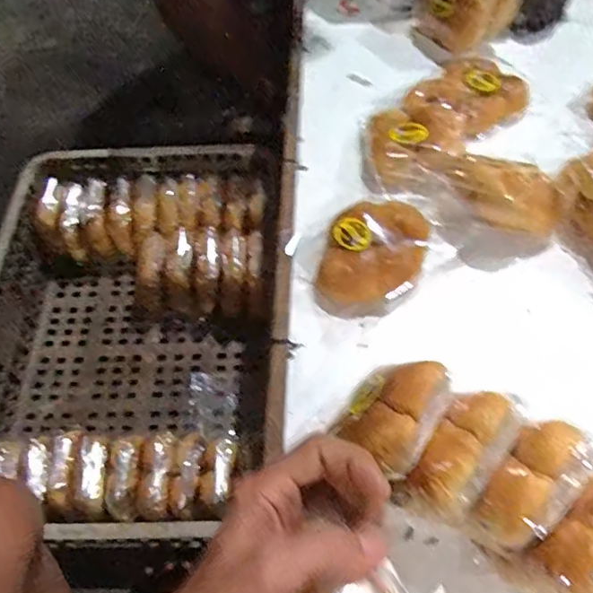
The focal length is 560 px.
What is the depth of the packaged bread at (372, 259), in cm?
57.5
